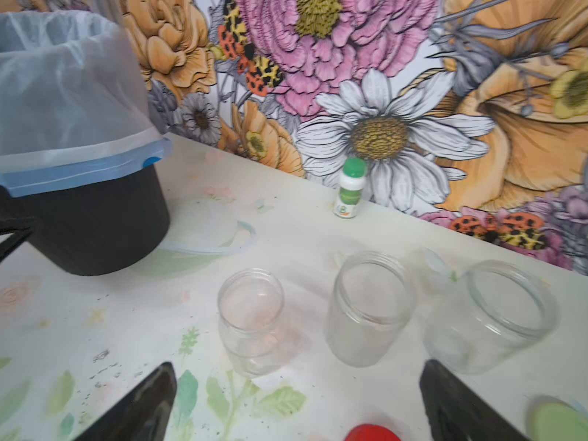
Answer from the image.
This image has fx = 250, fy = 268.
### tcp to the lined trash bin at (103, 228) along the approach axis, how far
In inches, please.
8.6 in

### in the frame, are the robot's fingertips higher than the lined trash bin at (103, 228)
No

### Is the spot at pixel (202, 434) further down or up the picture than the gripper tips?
Down

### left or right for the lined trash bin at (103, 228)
Left

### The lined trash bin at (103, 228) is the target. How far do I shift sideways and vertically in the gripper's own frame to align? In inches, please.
Left by 9.9 in; down by 2.0 in

